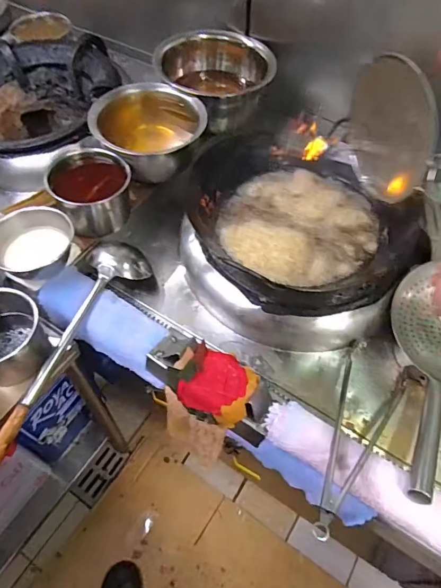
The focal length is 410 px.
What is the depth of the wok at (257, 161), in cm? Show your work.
Endpoints: (191, 171), (429, 256)
Actual size ≈ 52.5 cm
Size in pixels = sqrt((429 - 191)^2 + (256 - 171)^2) = 253 px
Distance = focal length * actual size / size in pixels = 410 * 52.5 / 253 = 85.1 cm
